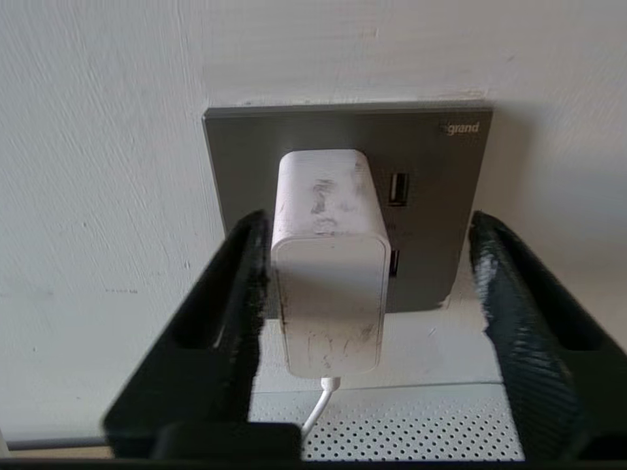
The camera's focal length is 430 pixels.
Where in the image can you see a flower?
no flower in view

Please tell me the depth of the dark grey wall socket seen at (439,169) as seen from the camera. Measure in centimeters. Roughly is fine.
14

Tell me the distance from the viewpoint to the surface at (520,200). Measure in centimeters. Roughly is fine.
16

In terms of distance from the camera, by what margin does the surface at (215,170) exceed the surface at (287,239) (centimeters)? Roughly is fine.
4

